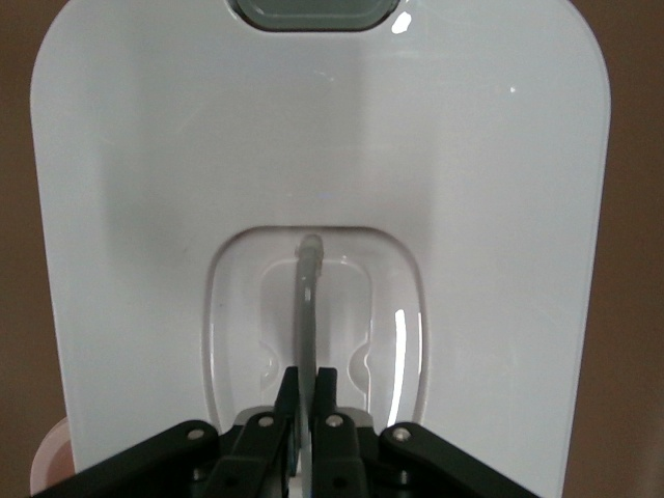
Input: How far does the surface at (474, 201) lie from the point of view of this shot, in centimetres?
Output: Seen from the camera, the surface at (474, 201) lies at a depth of 15.8 cm.
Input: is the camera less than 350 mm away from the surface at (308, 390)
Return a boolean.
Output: true
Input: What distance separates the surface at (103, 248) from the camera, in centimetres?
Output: In this image, the depth of the surface at (103, 248) is roughly 16.2 cm.
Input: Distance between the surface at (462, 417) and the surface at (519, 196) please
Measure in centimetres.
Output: The surface at (519, 196) lies at a distance from the surface at (462, 417) of about 9.9 cm.
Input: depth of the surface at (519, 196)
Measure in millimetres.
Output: The surface at (519, 196) is at a depth of 157 mm.
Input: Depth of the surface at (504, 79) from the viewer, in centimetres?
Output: Measured from the camera, the surface at (504, 79) is 14.7 cm away.
